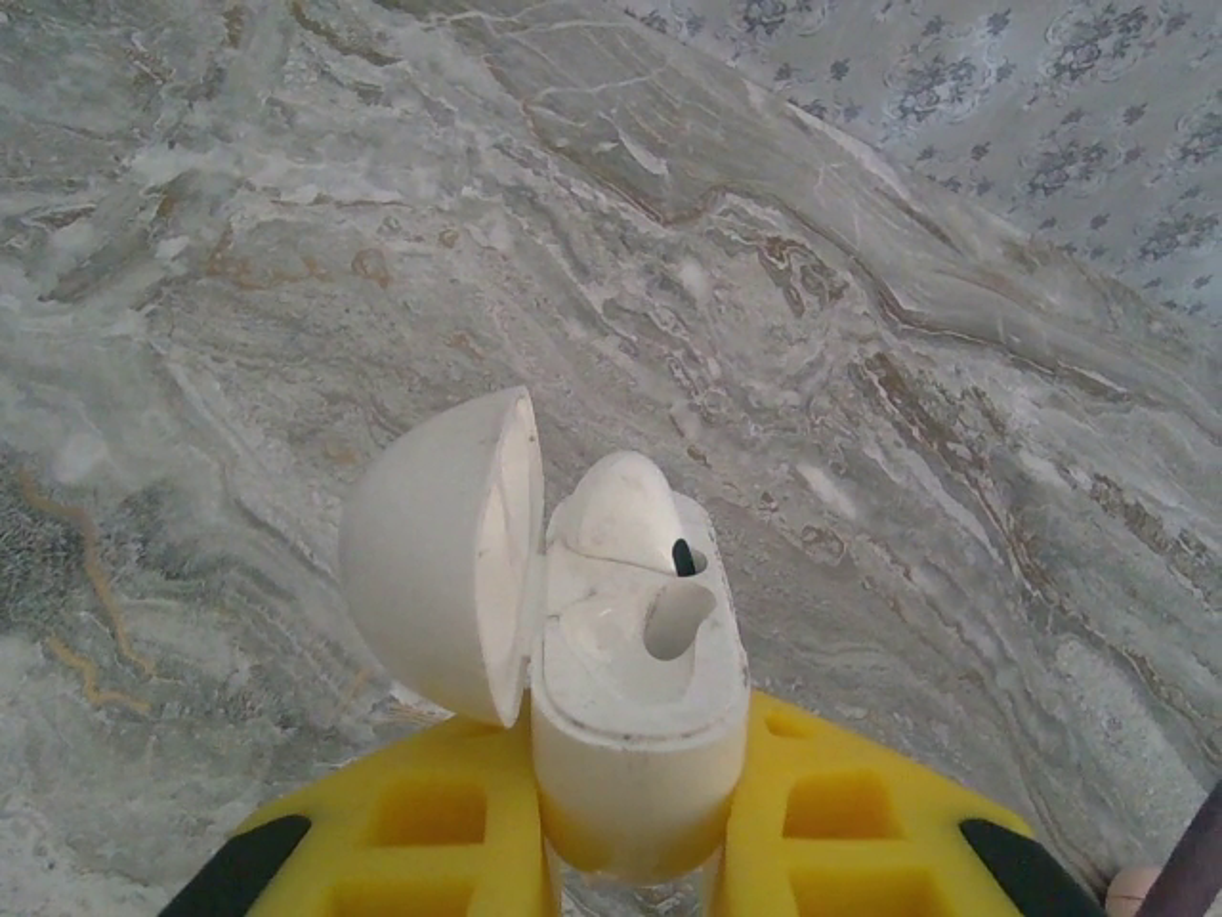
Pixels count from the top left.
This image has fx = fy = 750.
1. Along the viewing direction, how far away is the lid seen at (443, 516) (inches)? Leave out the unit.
2.5
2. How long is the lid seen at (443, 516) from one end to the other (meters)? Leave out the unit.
0.029
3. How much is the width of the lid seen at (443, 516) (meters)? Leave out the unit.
0.020
